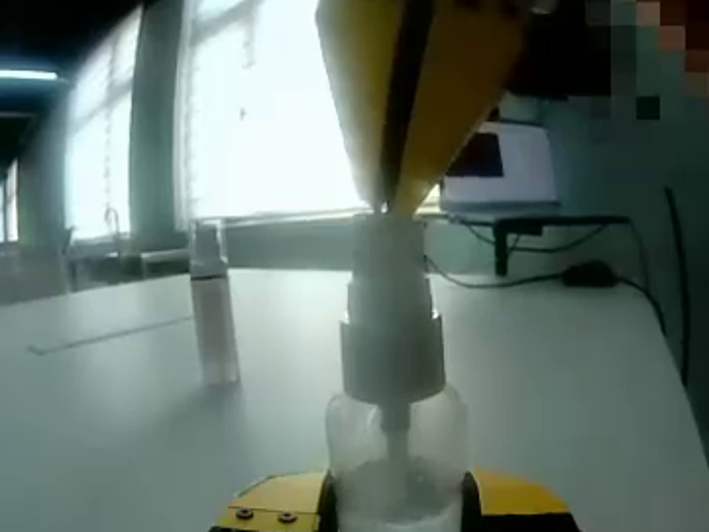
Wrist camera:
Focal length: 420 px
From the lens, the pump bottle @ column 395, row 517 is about three inches away.
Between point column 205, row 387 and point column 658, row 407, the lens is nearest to point column 658, row 407.
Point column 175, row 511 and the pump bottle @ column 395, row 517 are four inches apart.
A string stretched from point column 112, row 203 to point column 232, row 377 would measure one hundred seventeen inches.
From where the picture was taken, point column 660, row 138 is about thirty-one inches away.
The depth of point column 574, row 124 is thirty-six inches.
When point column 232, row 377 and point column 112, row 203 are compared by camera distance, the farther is point column 112, row 203.
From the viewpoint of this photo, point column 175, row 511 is five inches away.
